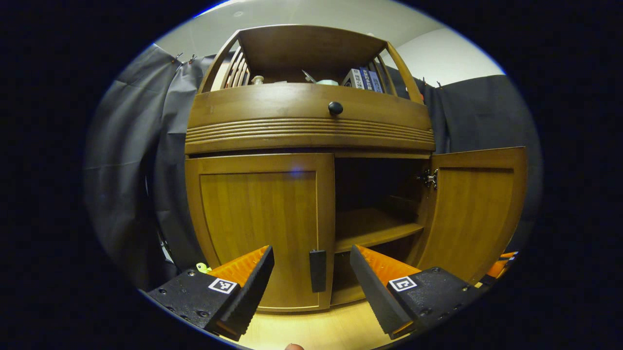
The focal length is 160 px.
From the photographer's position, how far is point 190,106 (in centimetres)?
48.2

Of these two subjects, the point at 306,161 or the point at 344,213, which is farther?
the point at 344,213

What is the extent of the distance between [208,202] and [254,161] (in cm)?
11.9

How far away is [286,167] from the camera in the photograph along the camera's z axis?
9.45 inches

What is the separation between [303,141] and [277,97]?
101 millimetres

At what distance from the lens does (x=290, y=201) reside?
24.9 centimetres

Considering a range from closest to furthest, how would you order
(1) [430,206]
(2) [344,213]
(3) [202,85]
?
(3) [202,85], (1) [430,206], (2) [344,213]

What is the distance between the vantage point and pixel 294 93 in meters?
0.235

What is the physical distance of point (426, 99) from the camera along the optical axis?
0.581 m

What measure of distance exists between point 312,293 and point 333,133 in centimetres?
42.0

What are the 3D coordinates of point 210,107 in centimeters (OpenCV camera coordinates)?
(-18.1, -14.1, 21.0)

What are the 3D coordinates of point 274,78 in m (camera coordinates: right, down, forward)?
(-0.170, -0.514, 0.562)

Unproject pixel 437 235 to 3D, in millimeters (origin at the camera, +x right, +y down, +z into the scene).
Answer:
(297, 157, 254)

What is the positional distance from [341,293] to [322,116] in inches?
22.17

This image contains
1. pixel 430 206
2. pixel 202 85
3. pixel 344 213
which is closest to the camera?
pixel 202 85

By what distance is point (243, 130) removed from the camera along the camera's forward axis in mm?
224

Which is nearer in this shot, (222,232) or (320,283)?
(222,232)

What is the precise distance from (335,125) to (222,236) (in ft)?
0.991

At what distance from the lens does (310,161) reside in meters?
0.246

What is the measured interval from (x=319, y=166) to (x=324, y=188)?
0.042 metres

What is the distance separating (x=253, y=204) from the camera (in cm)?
23.8

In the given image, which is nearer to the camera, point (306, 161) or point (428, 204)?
point (306, 161)

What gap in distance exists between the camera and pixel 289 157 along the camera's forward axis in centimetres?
23.9
